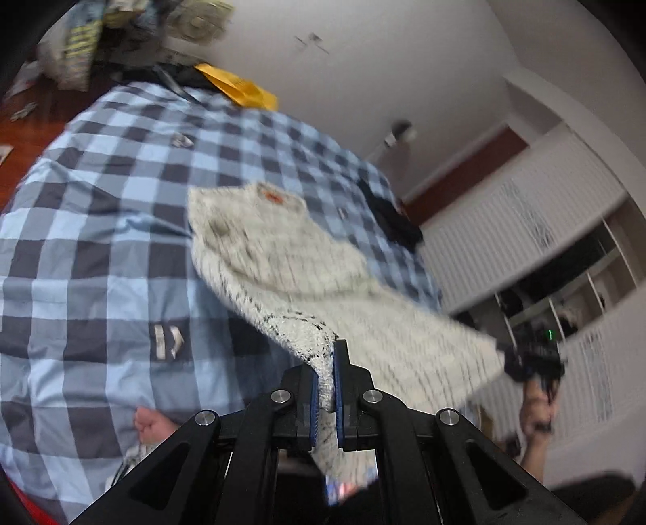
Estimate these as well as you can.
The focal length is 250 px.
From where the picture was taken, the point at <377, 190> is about 117 cm away.
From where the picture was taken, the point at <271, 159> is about 71 cm away.
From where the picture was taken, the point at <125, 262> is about 29 cm away.
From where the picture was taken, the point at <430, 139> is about 221 cm away.
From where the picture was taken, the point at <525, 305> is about 161 cm away.
